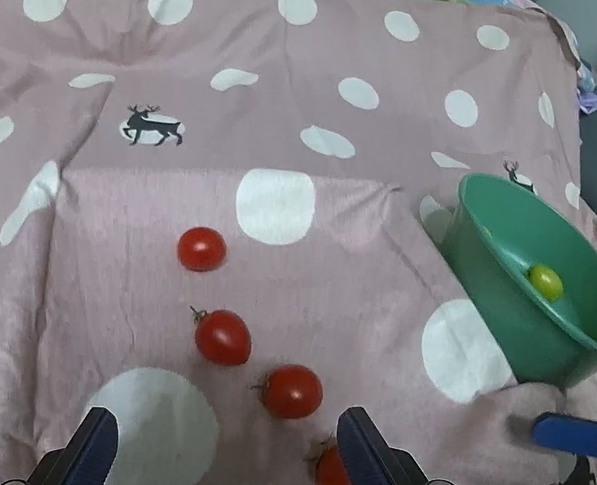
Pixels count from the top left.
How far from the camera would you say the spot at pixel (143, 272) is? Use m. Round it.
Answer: Depth: 0.23 m.
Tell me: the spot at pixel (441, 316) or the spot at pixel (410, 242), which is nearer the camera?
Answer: It's the spot at pixel (441, 316).
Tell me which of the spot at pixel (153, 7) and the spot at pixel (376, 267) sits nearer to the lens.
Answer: The spot at pixel (376, 267) is in front.
